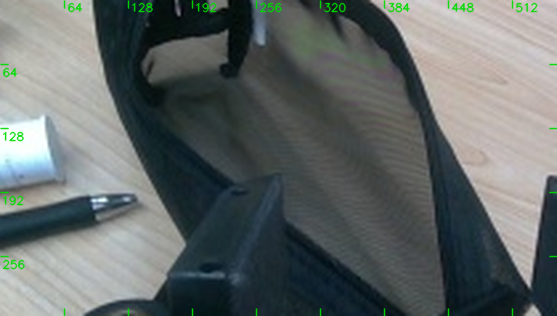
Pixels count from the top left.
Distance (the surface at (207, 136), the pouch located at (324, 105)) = 5.9 centimeters.
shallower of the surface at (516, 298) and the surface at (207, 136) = The surface at (516, 298).
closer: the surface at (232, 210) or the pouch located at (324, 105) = The surface at (232, 210).
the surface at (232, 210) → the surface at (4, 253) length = 16.5 centimeters.
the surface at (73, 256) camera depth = 22.3 centimeters.
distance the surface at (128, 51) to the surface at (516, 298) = 14.1 centimeters.
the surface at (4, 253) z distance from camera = 22.3 centimeters.
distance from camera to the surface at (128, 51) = 19.6 centimeters.
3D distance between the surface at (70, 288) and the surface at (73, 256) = 1.4 centimeters.
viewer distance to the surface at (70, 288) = 21.3 centimeters.
